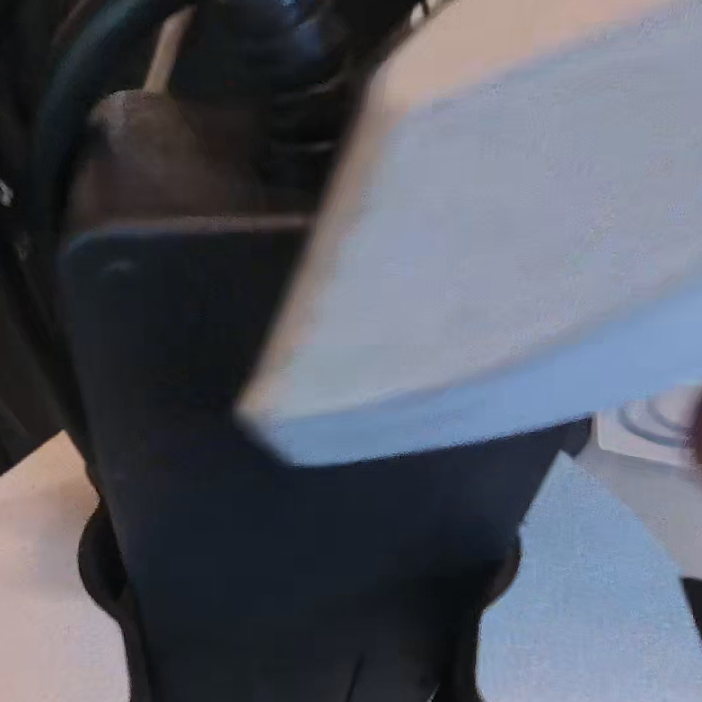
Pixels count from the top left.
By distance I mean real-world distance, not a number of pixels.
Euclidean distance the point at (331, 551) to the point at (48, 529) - 0.041 m
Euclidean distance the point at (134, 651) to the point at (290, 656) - 0.026 m
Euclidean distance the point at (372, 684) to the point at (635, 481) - 0.292 m
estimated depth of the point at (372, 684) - 0.099 m
